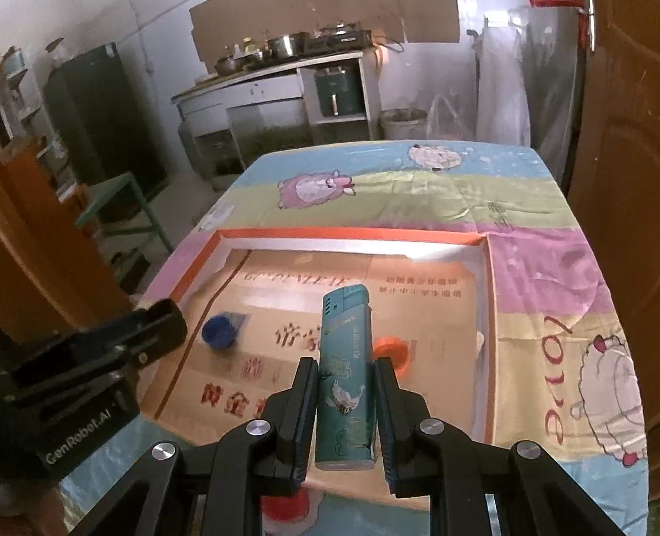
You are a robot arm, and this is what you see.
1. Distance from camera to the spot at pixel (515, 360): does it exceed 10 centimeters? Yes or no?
Yes.
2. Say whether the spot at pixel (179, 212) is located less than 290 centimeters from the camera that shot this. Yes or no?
Yes.
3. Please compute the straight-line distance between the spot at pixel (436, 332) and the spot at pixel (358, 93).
roughly 160 centimeters
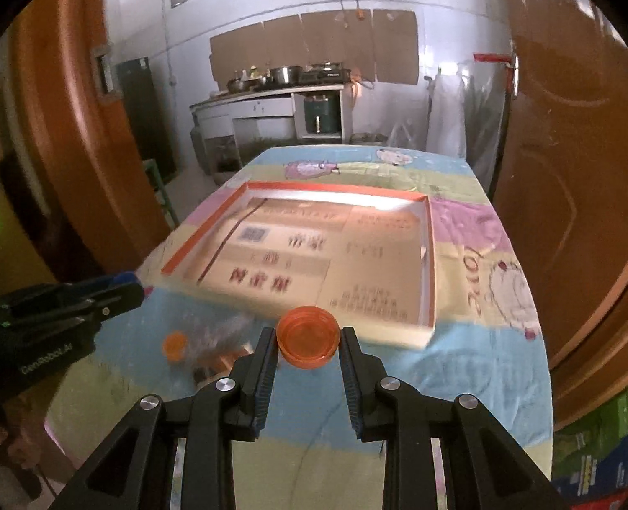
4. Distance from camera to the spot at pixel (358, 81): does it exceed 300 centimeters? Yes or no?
No.
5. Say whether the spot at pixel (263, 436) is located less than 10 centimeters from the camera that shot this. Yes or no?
No.
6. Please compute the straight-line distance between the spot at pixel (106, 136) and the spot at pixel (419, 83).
roughly 208 centimeters
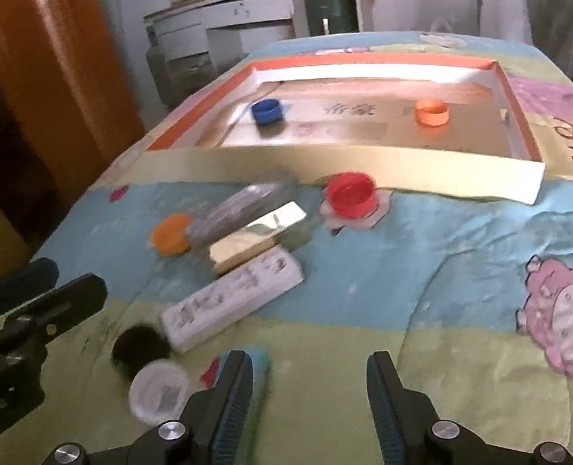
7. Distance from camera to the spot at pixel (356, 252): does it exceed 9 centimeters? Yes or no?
Yes.
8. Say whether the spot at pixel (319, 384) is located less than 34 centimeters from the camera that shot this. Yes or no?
Yes.
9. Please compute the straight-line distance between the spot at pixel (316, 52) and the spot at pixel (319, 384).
roughly 55 centimeters
